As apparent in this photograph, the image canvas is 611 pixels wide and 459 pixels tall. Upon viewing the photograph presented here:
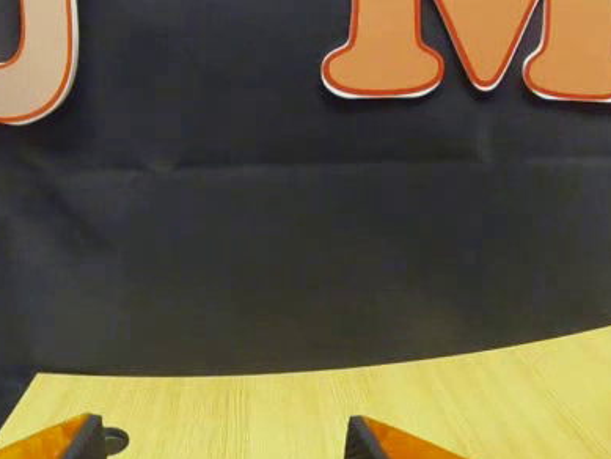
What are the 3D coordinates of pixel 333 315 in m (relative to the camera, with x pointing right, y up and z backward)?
(0.040, -0.130, -0.668)

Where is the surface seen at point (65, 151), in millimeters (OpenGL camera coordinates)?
(-271, 100, -516)

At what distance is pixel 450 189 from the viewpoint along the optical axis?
0.594 meters

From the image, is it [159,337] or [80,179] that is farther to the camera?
[159,337]

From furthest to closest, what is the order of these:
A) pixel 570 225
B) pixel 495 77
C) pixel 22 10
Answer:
pixel 570 225, pixel 495 77, pixel 22 10

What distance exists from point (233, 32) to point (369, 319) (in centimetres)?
45.3

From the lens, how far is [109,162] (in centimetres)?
52.4

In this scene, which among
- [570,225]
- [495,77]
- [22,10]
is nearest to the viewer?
[22,10]

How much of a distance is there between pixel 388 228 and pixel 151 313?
0.333 m

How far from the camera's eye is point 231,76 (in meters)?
0.491

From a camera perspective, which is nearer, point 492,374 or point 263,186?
point 263,186

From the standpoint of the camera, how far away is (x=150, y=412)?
2.047 feet

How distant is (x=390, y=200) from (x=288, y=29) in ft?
0.822

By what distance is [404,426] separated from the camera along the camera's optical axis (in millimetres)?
610

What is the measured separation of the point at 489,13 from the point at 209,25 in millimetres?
305

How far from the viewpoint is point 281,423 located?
617 mm

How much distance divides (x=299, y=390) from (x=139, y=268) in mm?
304

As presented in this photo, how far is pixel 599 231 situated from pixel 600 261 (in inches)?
2.36

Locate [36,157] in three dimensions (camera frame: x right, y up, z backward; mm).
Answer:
(-311, 95, -521)

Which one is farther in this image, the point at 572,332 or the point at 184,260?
the point at 572,332

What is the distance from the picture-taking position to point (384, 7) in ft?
1.534

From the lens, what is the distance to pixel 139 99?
0.492 metres

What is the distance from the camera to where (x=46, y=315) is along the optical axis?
24.88 inches
